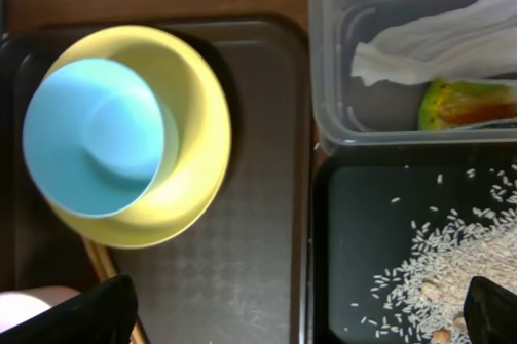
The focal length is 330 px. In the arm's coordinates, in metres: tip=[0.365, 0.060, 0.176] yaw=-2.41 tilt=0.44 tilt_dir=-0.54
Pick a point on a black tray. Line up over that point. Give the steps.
Black tray: at (362, 229)
Where the gripper would land: (328, 224)
Offset right in the image ≈ 0.028 m
Offset up in the image ≈ -0.003 m
Image right, in the arm's axes = (cos(yaw), sin(yaw)) = (cos(-2.41), sin(-2.41)) = (-0.744, -0.668)
Image up, in the arm's axes = (-sin(yaw), cos(yaw)) = (0.668, -0.744)
Move = offset right · image right + offset up · image up = 0.028 · (-0.744, -0.668) + (-0.003) · (0.668, -0.744) = (-0.023, -0.016) m
Goal = tip + move = (0.365, 0.060) + (-0.023, -0.016) = (0.342, 0.044) m
Length of the move = √((-0.023)² + (-0.016)²) = 0.028 m
Lined up to begin with (within 0.02 m)? 0.028 ≥ 0.02, so no
